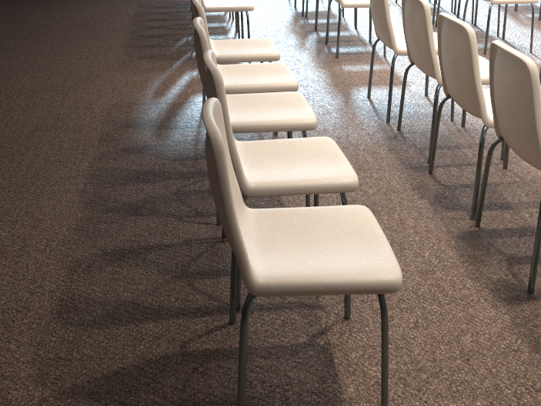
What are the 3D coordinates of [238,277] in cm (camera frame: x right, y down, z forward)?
(-12, 26, 253)

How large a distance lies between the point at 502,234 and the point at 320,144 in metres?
0.95

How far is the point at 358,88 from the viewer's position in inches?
195

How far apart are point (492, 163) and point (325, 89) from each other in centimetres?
153

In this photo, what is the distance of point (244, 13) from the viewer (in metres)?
7.44

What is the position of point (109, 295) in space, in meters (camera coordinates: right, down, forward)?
(-0.61, 0.35, 2.65)

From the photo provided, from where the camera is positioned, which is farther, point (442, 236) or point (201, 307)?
point (442, 236)

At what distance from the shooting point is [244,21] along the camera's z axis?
707cm

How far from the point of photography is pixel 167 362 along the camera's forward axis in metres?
2.34

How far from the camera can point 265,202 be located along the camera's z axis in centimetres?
334

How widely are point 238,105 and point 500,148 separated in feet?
5.41

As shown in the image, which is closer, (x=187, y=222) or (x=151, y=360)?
(x=151, y=360)

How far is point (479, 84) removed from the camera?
2.97 metres

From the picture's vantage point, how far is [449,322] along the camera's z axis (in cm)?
255

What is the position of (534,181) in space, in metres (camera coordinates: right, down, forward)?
(1.34, -0.12, 3.57)

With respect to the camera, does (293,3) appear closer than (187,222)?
No

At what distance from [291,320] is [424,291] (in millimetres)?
543

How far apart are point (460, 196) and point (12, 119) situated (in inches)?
111

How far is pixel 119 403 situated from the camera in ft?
7.13

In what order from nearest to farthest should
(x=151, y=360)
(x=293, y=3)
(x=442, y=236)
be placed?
1. (x=151, y=360)
2. (x=442, y=236)
3. (x=293, y=3)

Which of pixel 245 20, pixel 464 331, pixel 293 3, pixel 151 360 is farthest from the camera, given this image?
pixel 293 3

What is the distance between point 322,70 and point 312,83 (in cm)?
37

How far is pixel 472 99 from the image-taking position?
3057 mm
